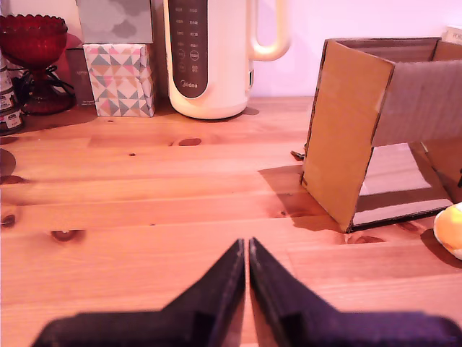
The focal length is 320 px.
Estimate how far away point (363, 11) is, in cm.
64.5
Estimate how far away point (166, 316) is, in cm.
5.5
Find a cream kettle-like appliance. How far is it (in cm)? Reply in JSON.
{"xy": [208, 58], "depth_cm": 53.1}
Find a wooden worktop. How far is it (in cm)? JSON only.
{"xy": [145, 195], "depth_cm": 39.2}
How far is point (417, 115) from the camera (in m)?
0.28
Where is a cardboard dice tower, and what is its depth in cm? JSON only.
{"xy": [361, 137], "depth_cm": 30.1}
